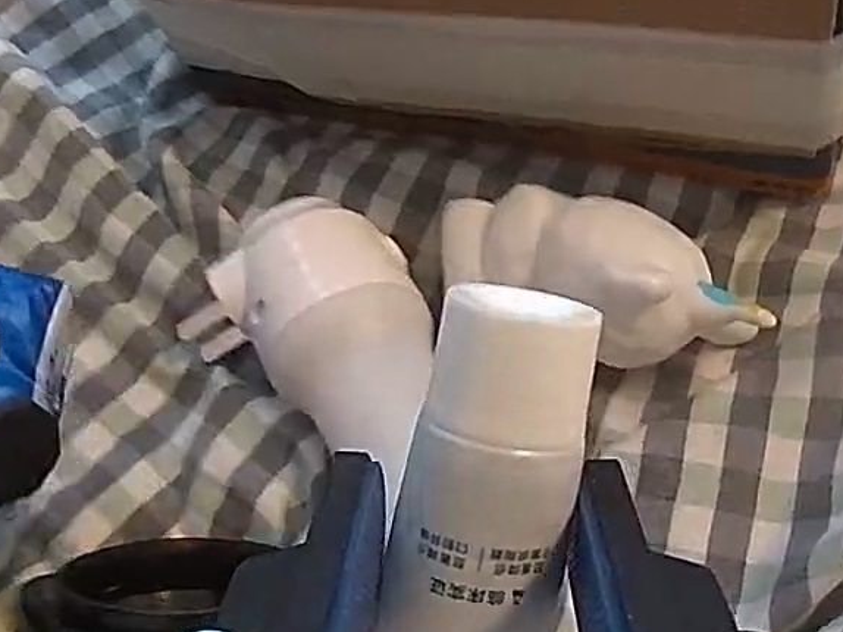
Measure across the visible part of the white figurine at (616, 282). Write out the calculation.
Actual size ≈ 7.9 cm
Endpoints: (453, 202), (741, 344)
Size in pixels = √((741 - 453)² + (344 - 202)²) = 321 px
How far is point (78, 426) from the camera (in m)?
0.217
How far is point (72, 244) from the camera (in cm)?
24.4
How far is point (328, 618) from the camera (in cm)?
8.1
